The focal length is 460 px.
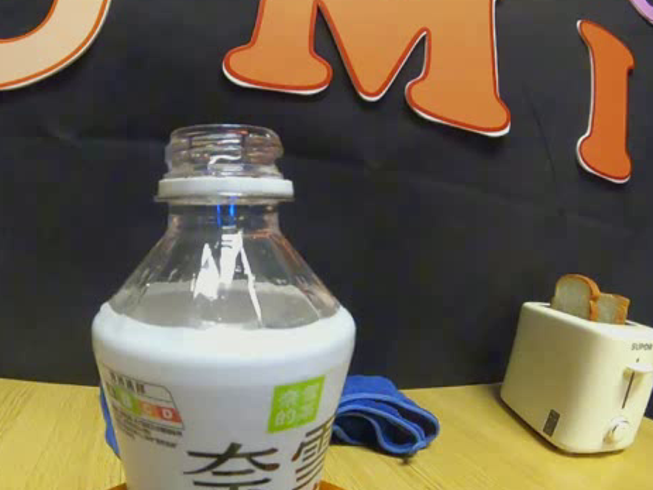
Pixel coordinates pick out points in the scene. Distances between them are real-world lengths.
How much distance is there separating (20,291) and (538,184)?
0.648 meters

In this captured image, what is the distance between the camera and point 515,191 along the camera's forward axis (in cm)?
56.2

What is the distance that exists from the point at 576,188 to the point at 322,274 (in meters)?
0.408

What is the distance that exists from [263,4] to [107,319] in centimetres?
45.7

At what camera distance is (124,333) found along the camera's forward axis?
0.074 meters

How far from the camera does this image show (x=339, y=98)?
0.452 meters

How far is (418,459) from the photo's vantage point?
37.0 cm

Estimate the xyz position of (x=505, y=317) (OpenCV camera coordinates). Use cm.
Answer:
(24.9, 10.2, 57.7)

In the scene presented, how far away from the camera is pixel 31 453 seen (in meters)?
0.267

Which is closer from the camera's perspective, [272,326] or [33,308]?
[272,326]

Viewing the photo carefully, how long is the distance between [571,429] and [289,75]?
0.506 m

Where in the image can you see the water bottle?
[223,439]

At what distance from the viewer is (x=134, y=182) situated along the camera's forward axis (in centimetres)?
40.2

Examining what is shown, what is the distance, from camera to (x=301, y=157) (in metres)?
0.449

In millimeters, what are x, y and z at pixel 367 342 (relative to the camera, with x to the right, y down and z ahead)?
(51, 128, 521)

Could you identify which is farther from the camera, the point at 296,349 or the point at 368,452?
the point at 368,452

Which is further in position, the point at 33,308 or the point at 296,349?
the point at 33,308

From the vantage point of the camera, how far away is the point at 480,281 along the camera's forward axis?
564 mm
